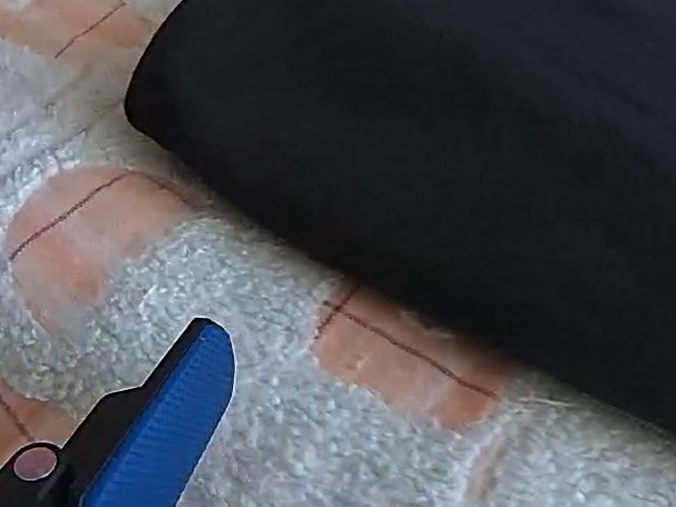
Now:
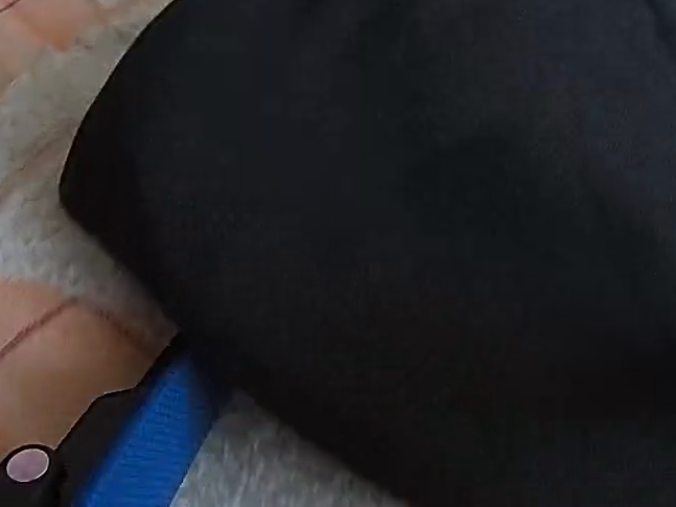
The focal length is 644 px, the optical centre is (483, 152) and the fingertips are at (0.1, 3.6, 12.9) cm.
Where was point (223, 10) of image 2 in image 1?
[210, 11]
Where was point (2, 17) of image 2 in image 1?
[85, 36]
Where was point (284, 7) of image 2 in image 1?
[255, 6]
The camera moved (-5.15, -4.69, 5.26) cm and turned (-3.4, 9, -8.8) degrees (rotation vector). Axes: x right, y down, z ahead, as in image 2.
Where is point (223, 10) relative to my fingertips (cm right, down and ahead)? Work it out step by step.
Match in image 1: (210, 11)
Lens distortion: too large to triangulate
Depth by eye ≈ 11.3 cm
Right of the camera ≈ -4.9 cm
Down from the camera ≈ -2.7 cm
Offset = (right, down, depth) - fingertips = (-4.9, -2.7, 11.3) - (0.1, 3.6, 12.9) = (-5.0, -6.3, -1.6) cm
Between the fingers? no
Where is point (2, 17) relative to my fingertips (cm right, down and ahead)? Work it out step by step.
Match in image 1: (85, 36)
Lens distortion: too large to triangulate
Depth by eye ≈ 12.7 cm
Right of the camera ≈ -12.2 cm
Down from the camera ≈ -3.4 cm
Offset = (right, down, depth) - fingertips = (-12.2, -3.4, 12.7) - (0.1, 3.6, 12.9) = (-12.3, -7.0, -0.2) cm
Between the fingers? no
